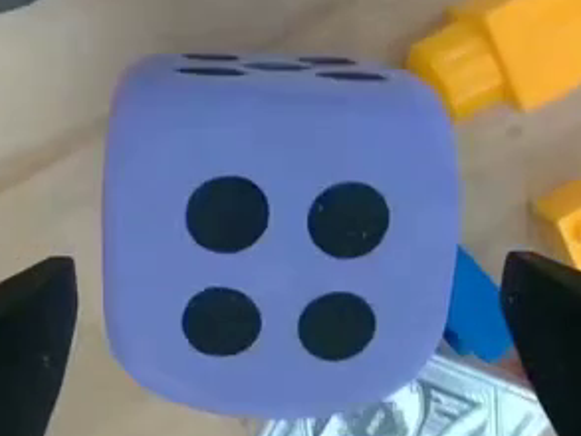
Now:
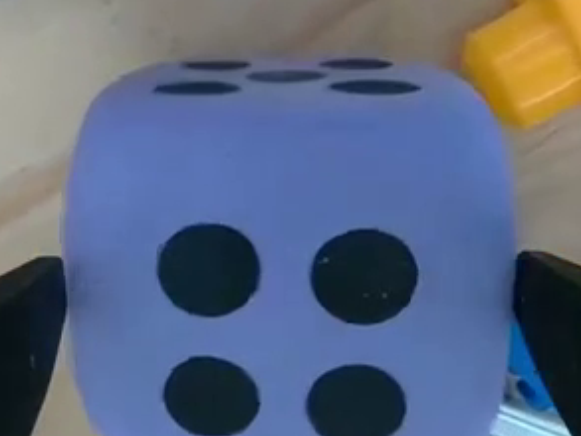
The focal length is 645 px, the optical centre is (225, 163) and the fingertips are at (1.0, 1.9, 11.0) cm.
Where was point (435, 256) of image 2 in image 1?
[404, 207]
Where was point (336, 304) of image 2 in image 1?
[326, 241]
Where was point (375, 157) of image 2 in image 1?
[360, 127]
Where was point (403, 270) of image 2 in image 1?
[379, 215]
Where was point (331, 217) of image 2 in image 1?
[325, 171]
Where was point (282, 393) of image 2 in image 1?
[279, 317]
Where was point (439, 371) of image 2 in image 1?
[402, 299]
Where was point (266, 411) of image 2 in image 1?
[266, 332]
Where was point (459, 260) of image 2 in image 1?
[422, 211]
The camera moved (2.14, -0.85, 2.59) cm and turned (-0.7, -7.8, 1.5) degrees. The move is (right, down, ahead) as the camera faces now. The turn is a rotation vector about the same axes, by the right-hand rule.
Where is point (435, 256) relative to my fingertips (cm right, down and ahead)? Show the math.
Match in image 1: (404, 207)
Lens distortion: small
Without the rotation = (404, 207) rotated by (0.7, 7.8, -1.5) degrees = (504, 195)
Disparity in x = 504 - 435 = 69 px
Pixels from centre = 504 - 225 = 279 px
Depth = (focal length * move right - pixels from centre * move ahead) / disparity = (645 * 2.14 - 279 * 2.59) / 69 = (1380.3 - 722.61) / 69 = 657.69 / 69 = 9.5 cm
Right of the camera = (x - centre x) * depth / focal length = (435 - 225) * 9.5 / 645 = 3.1 cm
Down from the camera = (y - centre y) * depth / focal length = (256 - 163) * 9.5 / 645 = 1.4 cm
From the fingertips = (right, down, depth) - fingertips = (3.1, 1.4, 9.5) - (1.0, 1.9, 11.0) = (2.1, -0.5, -1.5) cm
Is that point where the fingertips would close? maybe
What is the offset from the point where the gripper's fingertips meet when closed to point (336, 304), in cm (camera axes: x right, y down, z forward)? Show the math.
Match in image 1: (326, 241)
Lens distortion: small
Without the rotation = (326, 241) rotated by (0.7, 7.8, -1.5) degrees = (420, 231)
Disparity in x = 420 - 336 = 84 px
Pixels from centre = 420 - 225 = 195 px
Depth = (focal length * move right - pixels from centre * move ahead) / disparity = (645 * 2.14 - 195 * 2.59) / 84 = (1380.3 - 505.05) / 84 = 875.25 / 84 = 10.4 cm
Right of the camera = (x - centre x) * depth / focal length = (336 - 225) * 10.4 / 645 = 1.8 cm
Down from the camera = (y - centre y) * depth / focal length = (304 - 163) * 10.4 / 645 = 2.3 cm
From the fingertips = (right, down, depth) - fingertips = (1.8, 2.3, 10.4) - (1.0, 1.9, 11.0) = (0.8, 0.4, -0.6) cm
Is that point where the fingertips would close? yes
